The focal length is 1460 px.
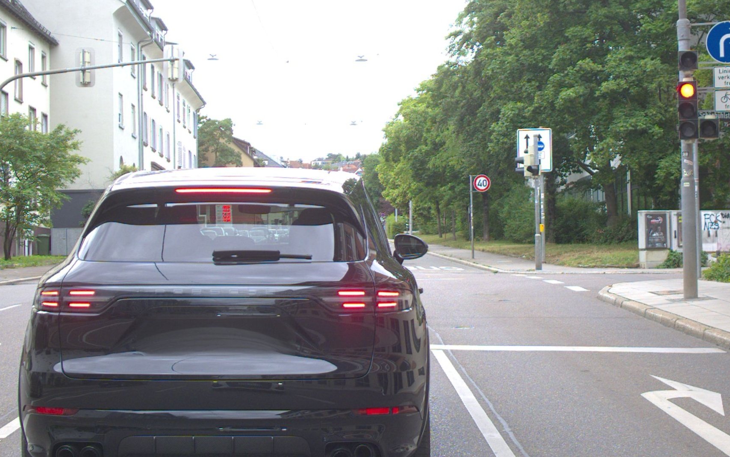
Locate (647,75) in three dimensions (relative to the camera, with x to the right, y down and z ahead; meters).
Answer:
(8.00, -4.29, 41.45)

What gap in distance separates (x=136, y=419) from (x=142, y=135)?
68.8m

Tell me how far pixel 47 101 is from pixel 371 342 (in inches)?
2397

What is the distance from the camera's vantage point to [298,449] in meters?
6.35

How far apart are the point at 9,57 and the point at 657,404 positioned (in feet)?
166

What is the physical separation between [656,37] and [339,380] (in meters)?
38.3

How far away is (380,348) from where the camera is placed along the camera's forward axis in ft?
21.2

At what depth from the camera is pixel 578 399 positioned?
444 inches

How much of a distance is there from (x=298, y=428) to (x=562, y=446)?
3.16m

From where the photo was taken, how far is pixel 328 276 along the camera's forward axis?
21.5ft

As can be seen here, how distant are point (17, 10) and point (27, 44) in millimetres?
2061

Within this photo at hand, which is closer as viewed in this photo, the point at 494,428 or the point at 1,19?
the point at 494,428

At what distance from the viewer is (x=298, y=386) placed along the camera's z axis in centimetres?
638

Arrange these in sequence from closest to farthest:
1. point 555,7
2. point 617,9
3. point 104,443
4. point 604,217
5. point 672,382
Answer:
1. point 104,443
2. point 672,382
3. point 617,9
4. point 555,7
5. point 604,217

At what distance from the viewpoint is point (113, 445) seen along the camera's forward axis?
6.42 m

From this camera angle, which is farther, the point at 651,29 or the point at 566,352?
the point at 651,29

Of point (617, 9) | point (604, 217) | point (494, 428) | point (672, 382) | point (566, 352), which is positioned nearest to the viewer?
point (494, 428)

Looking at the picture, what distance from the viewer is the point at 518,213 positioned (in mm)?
73692

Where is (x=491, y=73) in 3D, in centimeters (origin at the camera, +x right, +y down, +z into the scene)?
(474, -576, 5493)

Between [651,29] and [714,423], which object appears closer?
[714,423]

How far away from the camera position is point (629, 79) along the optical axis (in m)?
41.4

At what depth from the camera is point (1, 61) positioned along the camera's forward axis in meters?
57.3

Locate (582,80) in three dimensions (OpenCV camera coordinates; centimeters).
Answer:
(637, -429, 4279)
